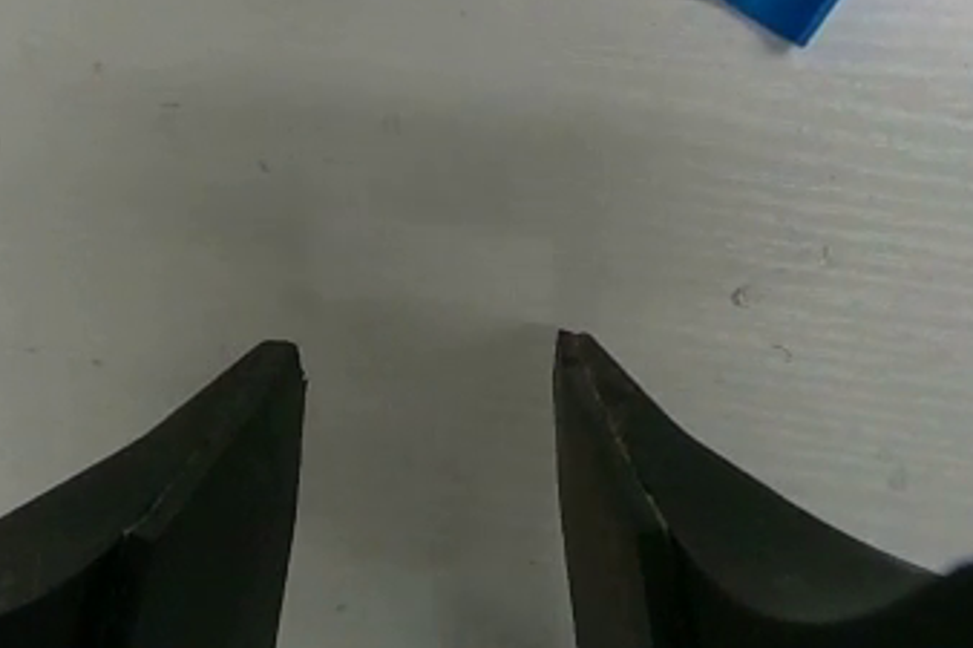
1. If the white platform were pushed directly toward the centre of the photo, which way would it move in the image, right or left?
right
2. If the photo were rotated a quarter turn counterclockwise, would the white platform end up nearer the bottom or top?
bottom
